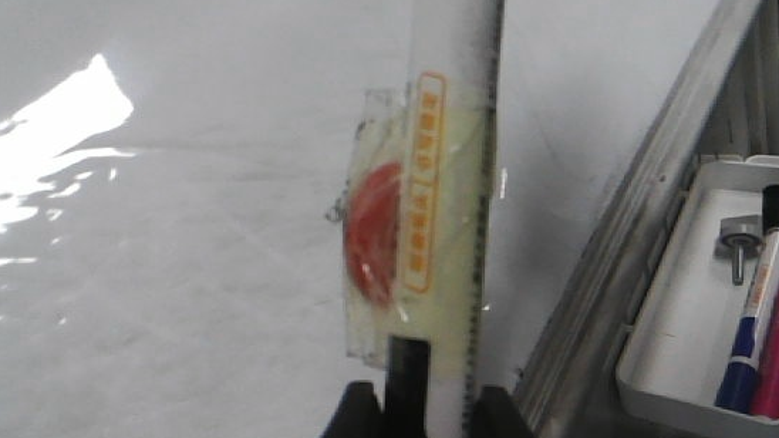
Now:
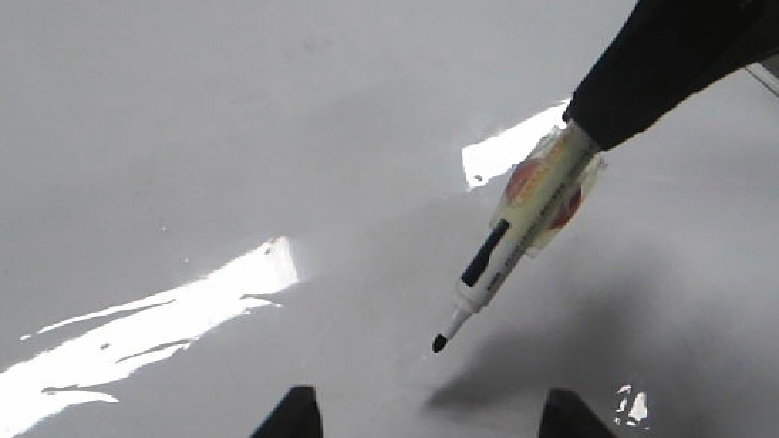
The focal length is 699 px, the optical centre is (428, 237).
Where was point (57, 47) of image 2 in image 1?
out of view
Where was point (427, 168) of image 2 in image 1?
out of view
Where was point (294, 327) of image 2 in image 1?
out of view
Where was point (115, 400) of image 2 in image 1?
out of view
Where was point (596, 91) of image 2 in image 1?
moved
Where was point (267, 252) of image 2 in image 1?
out of view
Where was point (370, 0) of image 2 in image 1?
out of view
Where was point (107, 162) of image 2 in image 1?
out of view
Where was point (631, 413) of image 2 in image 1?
hidden
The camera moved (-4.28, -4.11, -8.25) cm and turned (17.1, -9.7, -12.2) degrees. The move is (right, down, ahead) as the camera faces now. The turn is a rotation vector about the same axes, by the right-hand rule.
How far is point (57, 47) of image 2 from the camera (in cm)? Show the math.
Same point in image 1: out of view, so can't triangulate
Depth ~ 33.2 cm
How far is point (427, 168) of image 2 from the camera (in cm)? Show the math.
Same point in image 1: out of view, so can't triangulate
Depth ~ 37.5 cm
